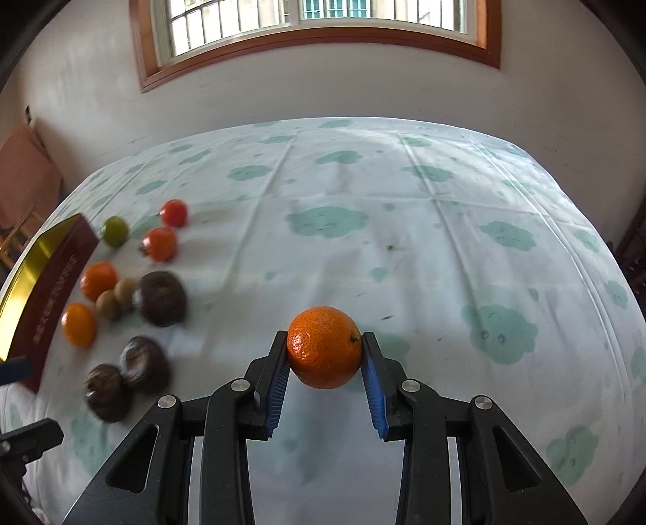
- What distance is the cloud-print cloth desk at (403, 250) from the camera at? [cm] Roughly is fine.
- 19 cm
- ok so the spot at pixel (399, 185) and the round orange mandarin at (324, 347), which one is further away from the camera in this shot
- The spot at pixel (399, 185)
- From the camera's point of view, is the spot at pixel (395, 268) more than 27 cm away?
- No
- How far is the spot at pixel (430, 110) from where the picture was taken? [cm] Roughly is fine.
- 72 cm
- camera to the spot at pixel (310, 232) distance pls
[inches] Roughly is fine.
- 8 in
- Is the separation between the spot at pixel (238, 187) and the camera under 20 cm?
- No
